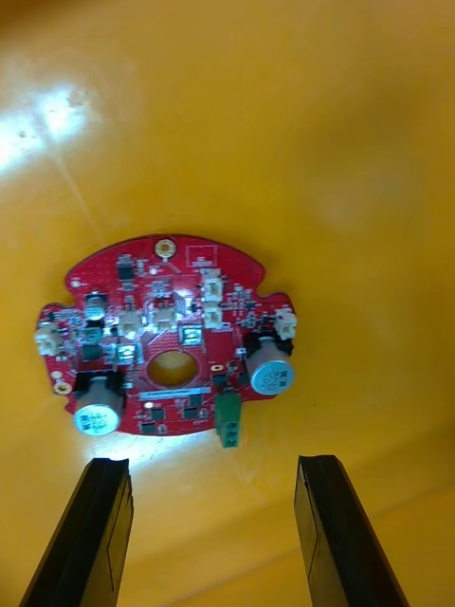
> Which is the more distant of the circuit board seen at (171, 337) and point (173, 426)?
Point (173, 426)
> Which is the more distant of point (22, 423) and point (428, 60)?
Point (22, 423)
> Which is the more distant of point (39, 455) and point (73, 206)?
Point (39, 455)
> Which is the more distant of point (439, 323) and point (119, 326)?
Point (439, 323)
